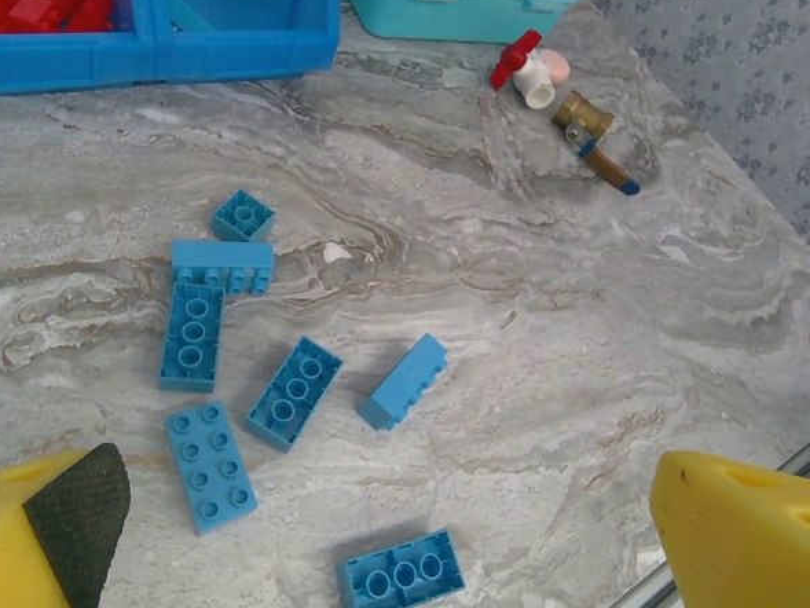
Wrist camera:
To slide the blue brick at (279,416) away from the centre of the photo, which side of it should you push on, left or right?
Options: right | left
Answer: right
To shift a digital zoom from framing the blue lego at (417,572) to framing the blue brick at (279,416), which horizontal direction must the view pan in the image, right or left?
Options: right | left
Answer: left
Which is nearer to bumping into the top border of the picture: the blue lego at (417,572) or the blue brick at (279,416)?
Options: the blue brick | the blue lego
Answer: the blue brick
